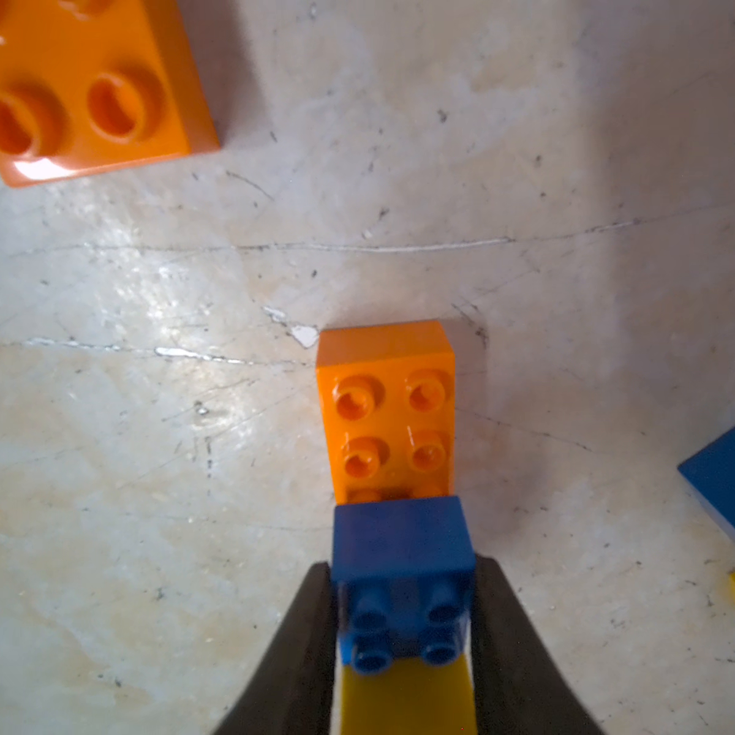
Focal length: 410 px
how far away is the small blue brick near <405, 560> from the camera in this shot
3 in

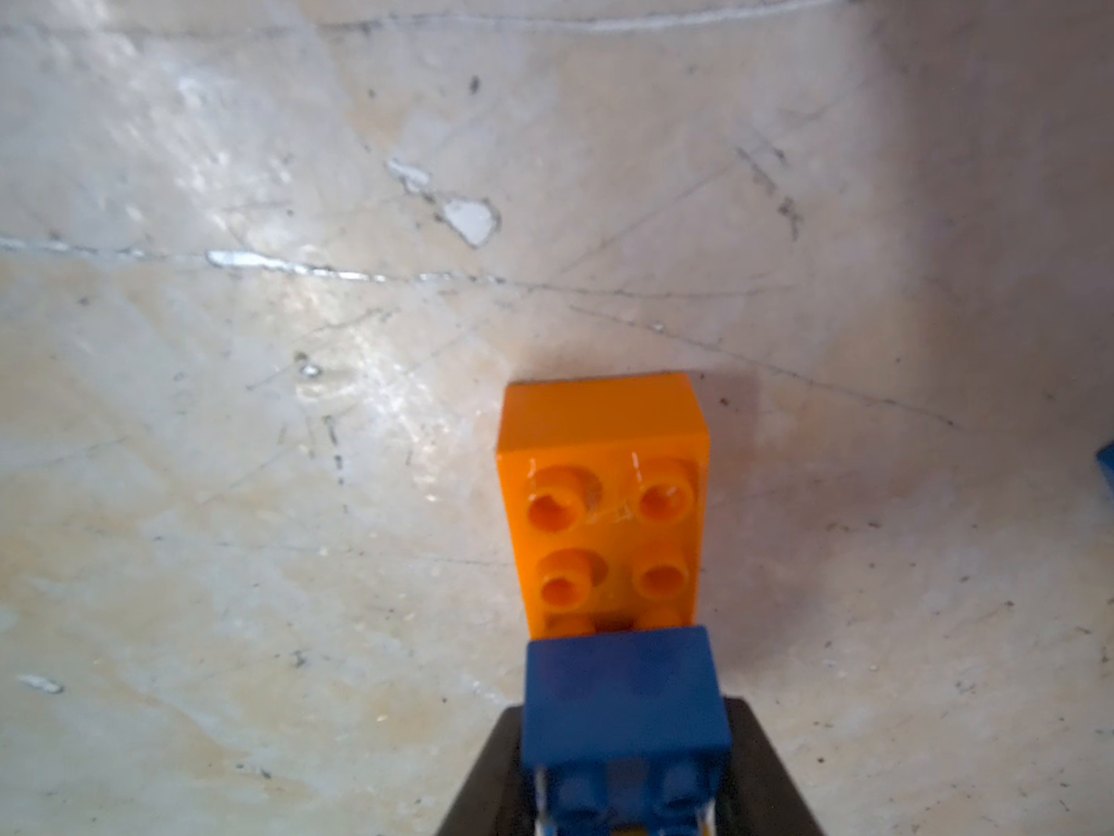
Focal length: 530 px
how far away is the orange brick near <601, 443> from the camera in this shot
3 in

